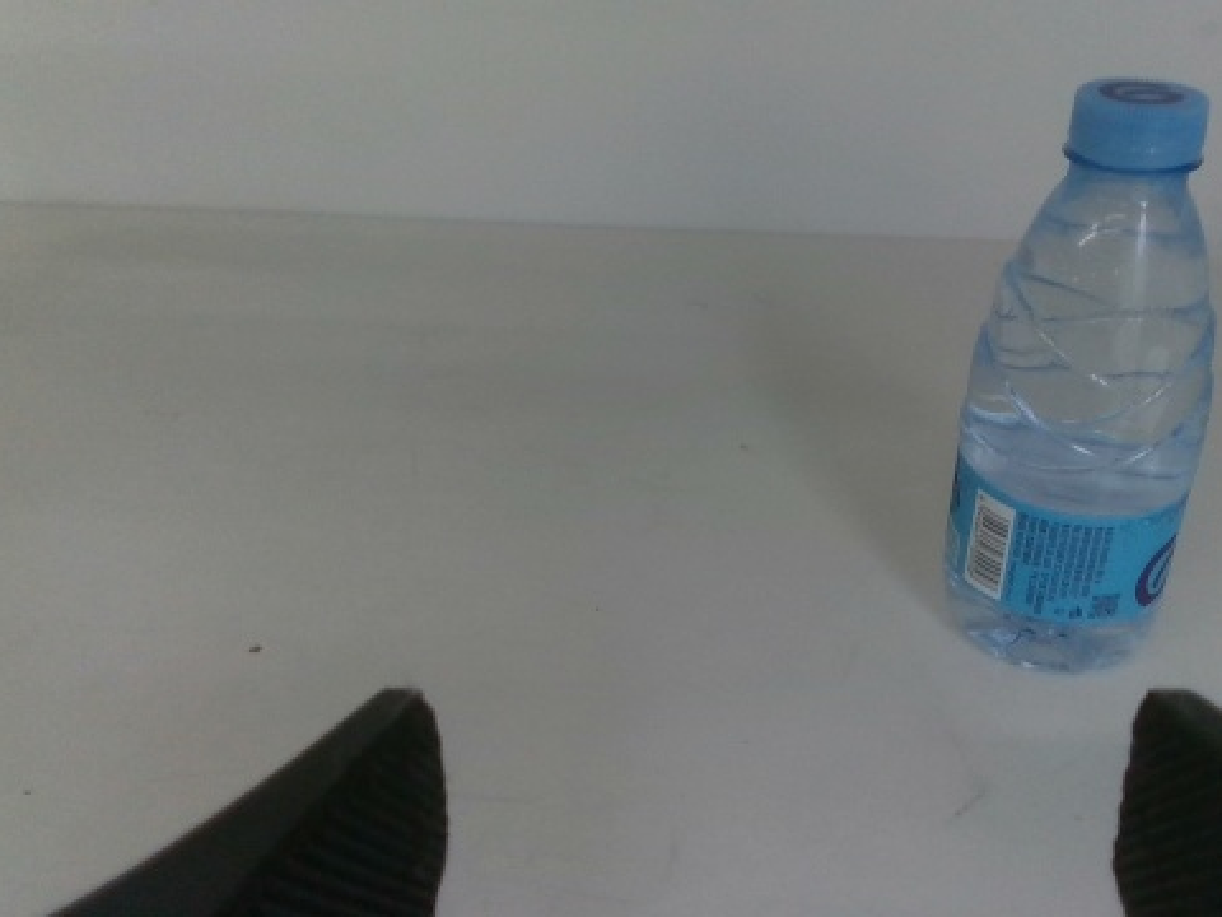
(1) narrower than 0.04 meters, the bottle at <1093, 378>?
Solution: no
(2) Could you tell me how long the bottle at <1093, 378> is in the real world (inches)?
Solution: 6.4 inches
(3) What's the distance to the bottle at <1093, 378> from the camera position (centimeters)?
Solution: 29.4 centimeters
